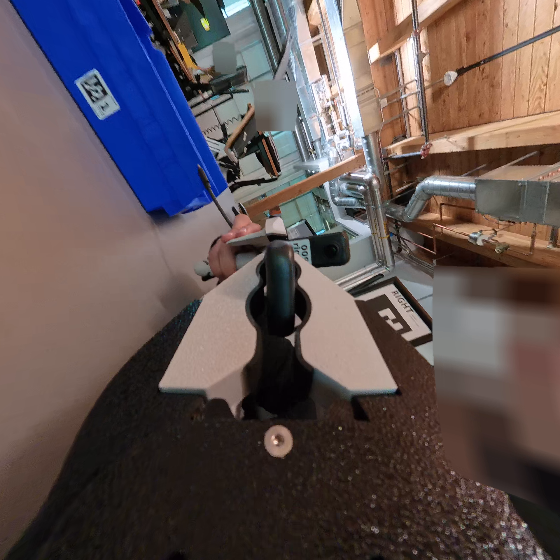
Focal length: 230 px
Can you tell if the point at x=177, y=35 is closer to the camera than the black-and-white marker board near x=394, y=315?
No.

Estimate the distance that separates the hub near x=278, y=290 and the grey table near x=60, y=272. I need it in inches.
That's roughly 7 in.

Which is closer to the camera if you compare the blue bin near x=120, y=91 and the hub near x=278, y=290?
Pretty sure it's the hub.

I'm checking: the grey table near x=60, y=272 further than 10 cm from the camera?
Yes.

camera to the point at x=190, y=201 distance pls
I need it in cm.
The depth is 32 cm.

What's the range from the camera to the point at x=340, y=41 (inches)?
I'd estimate 115 in.

